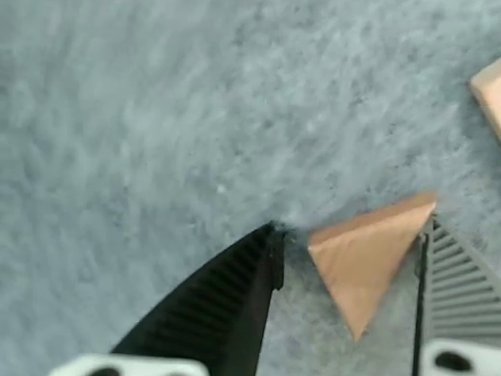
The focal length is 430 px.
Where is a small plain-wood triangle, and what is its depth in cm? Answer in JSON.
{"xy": [369, 255], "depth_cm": 11.0}
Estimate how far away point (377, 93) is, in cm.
9.6
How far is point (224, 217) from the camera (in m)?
0.11
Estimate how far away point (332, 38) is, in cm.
9.1
